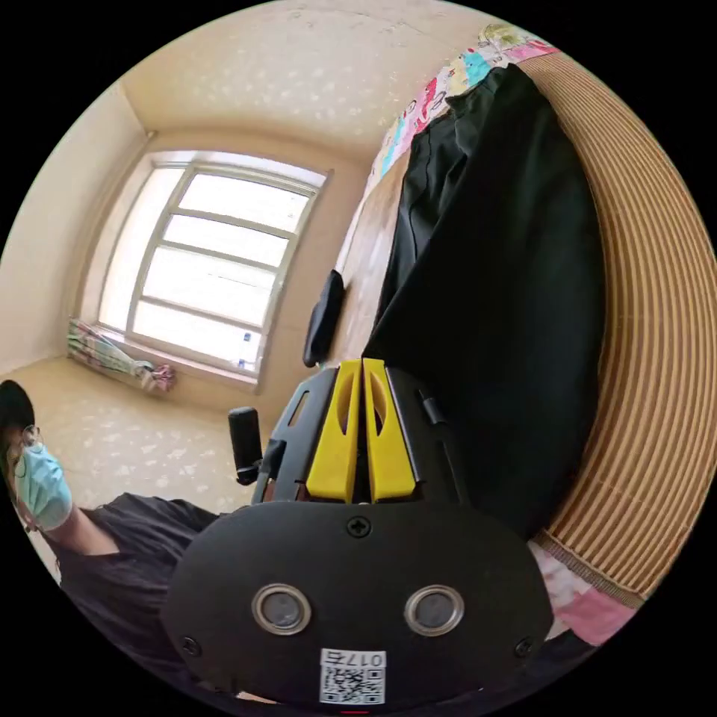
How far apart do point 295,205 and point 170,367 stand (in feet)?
5.58

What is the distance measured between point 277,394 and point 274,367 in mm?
214

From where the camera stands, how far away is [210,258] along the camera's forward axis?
134.9 centimetres

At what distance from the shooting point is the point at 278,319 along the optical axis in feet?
4.82

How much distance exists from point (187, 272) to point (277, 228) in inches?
33.63

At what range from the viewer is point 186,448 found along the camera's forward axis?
934mm

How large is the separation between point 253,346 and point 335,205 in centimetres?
130.2

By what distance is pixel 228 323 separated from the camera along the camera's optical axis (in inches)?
58.26

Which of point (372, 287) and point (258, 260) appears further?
point (258, 260)

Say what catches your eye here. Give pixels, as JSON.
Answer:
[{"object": "window", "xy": [216, 261]}]

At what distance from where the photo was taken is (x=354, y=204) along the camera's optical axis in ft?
4.56

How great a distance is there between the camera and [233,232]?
1360 millimetres

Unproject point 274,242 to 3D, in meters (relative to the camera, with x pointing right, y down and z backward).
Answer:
(-0.704, -1.021, -1.486)

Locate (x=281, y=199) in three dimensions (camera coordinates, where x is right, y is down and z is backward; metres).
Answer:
(-0.682, -1.445, -1.419)

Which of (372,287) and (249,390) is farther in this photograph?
(249,390)

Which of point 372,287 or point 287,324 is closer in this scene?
point 372,287

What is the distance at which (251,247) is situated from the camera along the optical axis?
1435 millimetres

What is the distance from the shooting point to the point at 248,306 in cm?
151.5
